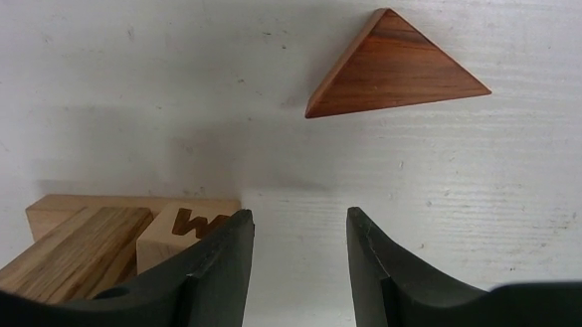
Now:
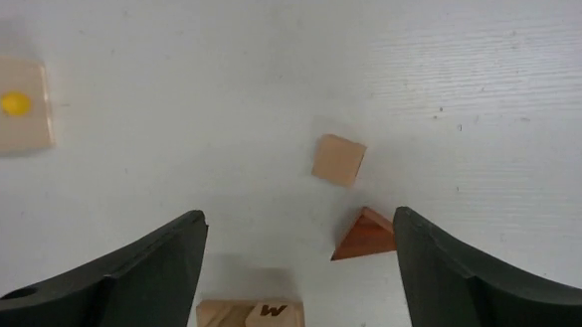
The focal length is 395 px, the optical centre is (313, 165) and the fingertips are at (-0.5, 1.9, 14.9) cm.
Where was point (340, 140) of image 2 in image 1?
out of view
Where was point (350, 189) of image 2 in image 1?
out of view
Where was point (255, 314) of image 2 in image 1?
[161, 230]
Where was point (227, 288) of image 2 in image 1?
[102, 177]
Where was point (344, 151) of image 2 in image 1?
out of view
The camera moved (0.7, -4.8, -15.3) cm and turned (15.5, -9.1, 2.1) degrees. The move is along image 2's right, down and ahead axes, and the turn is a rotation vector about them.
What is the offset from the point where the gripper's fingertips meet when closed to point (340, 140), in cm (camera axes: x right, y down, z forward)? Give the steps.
In image 1: out of view, so can't triangulate
Depth: about 26.6 cm
Right of the camera = (x - centre x) * depth / focal length = (340 - 313) * 26.6 / 395 = 1.8 cm
Down from the camera = (y - centre y) * depth / focal length = (140 - 165) * 26.6 / 395 = -1.7 cm
From the fingertips = (right, down, depth) - fingertips = (1.8, -1.7, 26.6) - (-0.5, 1.9, 14.9) = (2.3, -3.6, 11.7) cm
Between the fingers? no
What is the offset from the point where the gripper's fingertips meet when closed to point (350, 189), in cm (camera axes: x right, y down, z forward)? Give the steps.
In image 1: out of view, so can't triangulate
Depth: about 29.9 cm
Right of the camera = (x - centre x) * depth / focal length = (350 - 313) * 29.9 / 395 = 2.8 cm
Down from the camera = (y - centre y) * depth / focal length = (189 - 165) * 29.9 / 395 = 1.8 cm
From the fingertips = (right, down, depth) - fingertips = (2.8, 1.8, 29.9) - (-0.5, 1.9, 14.9) = (3.3, -0.1, 15.0) cm
Between the fingers? no
